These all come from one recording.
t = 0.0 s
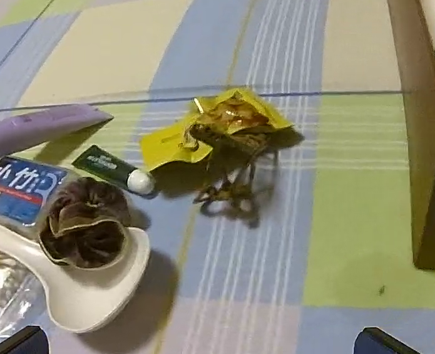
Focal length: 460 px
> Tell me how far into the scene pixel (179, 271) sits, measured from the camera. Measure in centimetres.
Its depth is about 27.4 centimetres.
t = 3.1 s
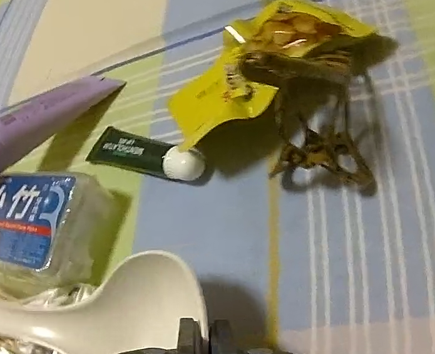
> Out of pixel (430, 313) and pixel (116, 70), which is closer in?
Pixel (430, 313), by the look of it.
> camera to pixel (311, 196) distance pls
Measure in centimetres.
Roughly 18.7 centimetres from the viewpoint.
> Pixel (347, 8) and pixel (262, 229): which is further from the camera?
I think pixel (347, 8).
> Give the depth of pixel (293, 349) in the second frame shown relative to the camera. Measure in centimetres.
It's about 16.0 centimetres away.
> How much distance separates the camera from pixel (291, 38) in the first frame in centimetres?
About 39.9 centimetres from the camera.
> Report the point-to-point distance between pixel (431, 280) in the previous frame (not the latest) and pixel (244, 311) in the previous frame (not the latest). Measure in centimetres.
My estimate is 10.5 centimetres.
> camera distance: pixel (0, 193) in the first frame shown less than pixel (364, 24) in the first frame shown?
Yes
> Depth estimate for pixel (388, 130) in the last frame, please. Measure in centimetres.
Approximately 18.5 centimetres.
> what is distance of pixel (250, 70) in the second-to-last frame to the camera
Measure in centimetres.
Roughly 38.3 centimetres.
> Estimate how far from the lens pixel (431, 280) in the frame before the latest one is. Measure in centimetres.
23.3 centimetres from the camera.
